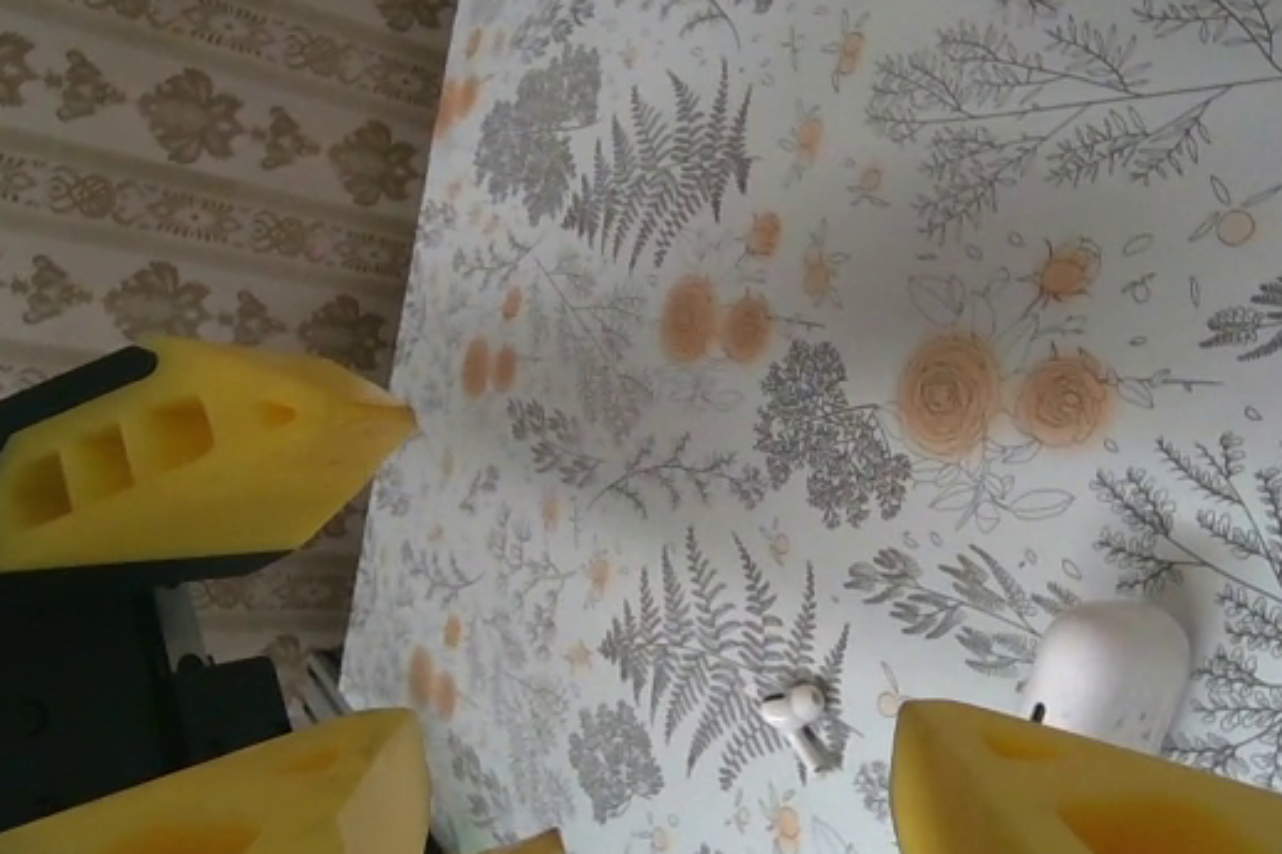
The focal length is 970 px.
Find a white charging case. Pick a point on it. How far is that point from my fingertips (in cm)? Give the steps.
Where the fingertips would meet: at (660, 748), depth ≈ 9.3 cm
White charging case: at (1112, 672), depth ≈ 22.9 cm
Forward = object depth - fingertip depth = 22.9 - 9.3 = 13.6 cm
Right of the fingertips ≈ 11.0 cm
Down from the fingertips ≈ 3.4 cm
Straight-line distance = √(forward² + right² + down²) = √(13.6² + 11.0² + 3.4²) = 17.8 cm
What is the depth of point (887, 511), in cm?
33.1
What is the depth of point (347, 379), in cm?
14.7
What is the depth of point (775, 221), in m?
0.396
